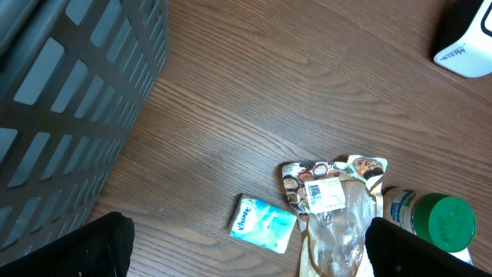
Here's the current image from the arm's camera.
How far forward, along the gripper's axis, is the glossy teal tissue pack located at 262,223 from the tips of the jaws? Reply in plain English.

The forward distance from the fingertips along the approach axis to the glossy teal tissue pack located at 262,223 is 161 mm.

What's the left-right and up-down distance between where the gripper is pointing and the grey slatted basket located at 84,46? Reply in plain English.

Lining the jaws up with the grey slatted basket located at 84,46 requires a translation of 76 mm left and 60 mm up.

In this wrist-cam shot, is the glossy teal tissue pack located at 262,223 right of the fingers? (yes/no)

yes

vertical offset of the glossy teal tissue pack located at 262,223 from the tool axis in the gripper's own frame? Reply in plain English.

The gripper's vertical error to the glossy teal tissue pack located at 262,223, expressed in its own frame, is 158 mm down.

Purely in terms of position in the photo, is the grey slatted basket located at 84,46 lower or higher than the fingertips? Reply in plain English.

The grey slatted basket located at 84,46 is higher in the photo.

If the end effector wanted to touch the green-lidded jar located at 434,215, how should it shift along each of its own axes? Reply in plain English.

The hand-frame displacement from the fingertips to the green-lidded jar located at 434,215 is 220 mm right, 134 mm down and 150 mm forward.

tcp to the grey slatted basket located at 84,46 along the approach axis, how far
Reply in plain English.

The along-axis distance from the fingertips to the grey slatted basket located at 84,46 works out to 54 mm.

